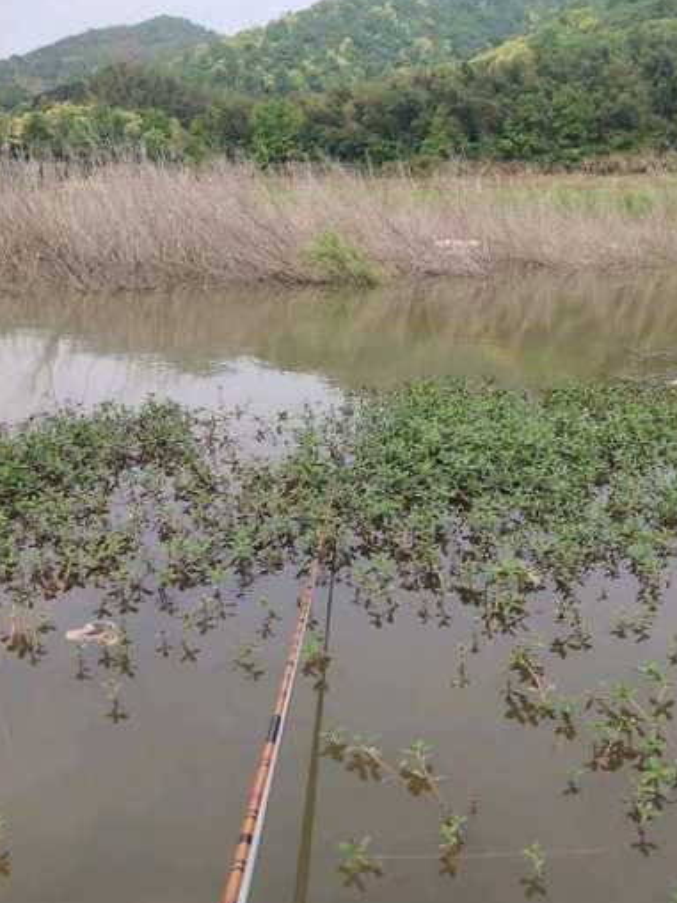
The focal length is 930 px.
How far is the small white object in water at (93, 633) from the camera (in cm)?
337.5
